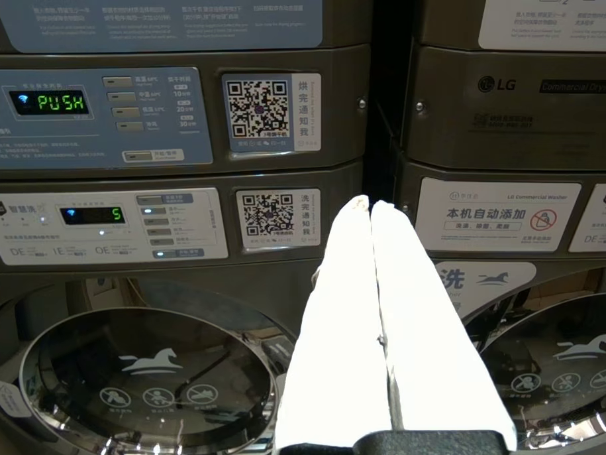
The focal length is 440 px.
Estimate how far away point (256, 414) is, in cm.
82.1
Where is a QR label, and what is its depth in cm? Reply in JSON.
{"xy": [278, 213], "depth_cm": 54.6}
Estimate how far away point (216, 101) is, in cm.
44.8
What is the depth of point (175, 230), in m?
0.537
